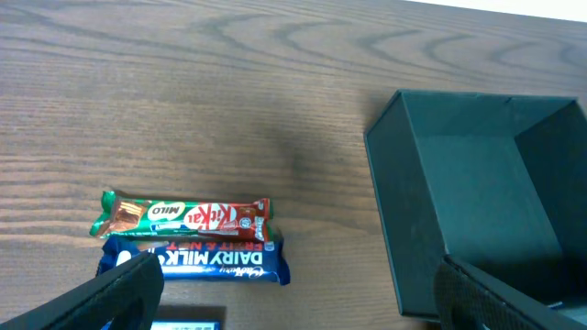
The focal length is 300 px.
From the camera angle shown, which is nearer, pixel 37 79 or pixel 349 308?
pixel 349 308

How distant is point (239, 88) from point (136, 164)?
0.428 feet

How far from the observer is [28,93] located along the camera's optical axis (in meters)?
0.278

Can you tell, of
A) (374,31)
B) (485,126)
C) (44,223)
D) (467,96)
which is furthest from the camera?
(374,31)

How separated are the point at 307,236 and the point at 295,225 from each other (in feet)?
0.048

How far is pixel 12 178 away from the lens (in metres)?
0.244

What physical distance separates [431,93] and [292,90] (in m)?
0.146

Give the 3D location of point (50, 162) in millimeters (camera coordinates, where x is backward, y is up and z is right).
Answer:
(-255, 2, -212)

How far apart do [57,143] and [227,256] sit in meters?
0.186

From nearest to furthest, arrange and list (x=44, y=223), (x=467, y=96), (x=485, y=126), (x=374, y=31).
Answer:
1. (x=44, y=223)
2. (x=467, y=96)
3. (x=485, y=126)
4. (x=374, y=31)

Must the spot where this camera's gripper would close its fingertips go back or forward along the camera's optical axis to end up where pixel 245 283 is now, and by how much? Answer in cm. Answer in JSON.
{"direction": "forward", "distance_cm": 14.8}

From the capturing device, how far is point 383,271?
26.9cm

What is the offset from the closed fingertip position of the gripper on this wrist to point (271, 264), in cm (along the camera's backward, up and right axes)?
(-14.2, -4.6, -1.8)

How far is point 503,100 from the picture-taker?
0.285 metres

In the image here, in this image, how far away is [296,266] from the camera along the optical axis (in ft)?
0.842

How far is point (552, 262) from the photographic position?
0.302 meters

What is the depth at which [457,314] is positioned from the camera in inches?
3.24

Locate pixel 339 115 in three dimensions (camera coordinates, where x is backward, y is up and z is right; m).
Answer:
(-0.334, 0.055, 0.049)

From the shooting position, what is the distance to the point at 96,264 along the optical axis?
22.9cm

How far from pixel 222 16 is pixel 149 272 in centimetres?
35.5

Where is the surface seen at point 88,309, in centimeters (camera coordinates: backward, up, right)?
(-6.5, -3.2, -4.6)

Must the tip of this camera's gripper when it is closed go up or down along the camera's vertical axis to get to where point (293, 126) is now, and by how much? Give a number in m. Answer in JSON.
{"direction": "up", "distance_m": 0.074}

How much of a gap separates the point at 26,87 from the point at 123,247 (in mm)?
194

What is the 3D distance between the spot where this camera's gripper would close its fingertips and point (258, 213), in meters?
0.162

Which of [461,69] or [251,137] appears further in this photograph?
[461,69]

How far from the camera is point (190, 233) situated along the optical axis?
0.782 ft
